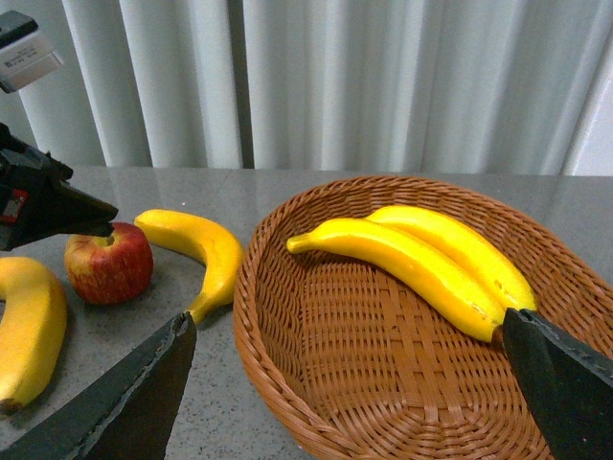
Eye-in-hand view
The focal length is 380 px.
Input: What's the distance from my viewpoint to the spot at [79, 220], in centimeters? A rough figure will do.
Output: The depth is 27 cm.
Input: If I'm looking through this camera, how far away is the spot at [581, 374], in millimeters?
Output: 76 mm or so.
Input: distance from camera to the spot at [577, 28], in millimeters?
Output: Roughly 531 mm from the viewpoint.
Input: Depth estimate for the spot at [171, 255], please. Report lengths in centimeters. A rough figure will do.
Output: Looks like 41 cm.
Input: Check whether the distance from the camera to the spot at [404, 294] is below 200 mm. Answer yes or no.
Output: no
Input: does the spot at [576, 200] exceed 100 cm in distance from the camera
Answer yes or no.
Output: no
